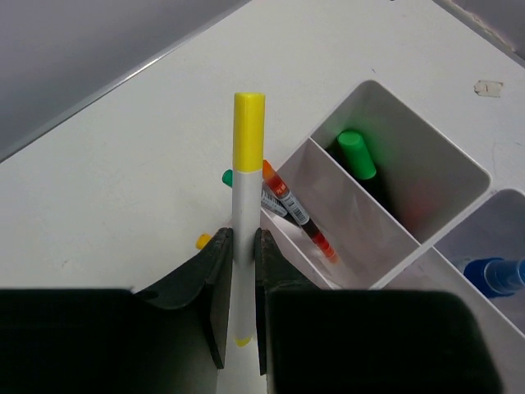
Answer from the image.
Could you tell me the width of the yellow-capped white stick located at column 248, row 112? roughly 1.2 cm
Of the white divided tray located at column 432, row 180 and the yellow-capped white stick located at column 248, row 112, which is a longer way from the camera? the white divided tray
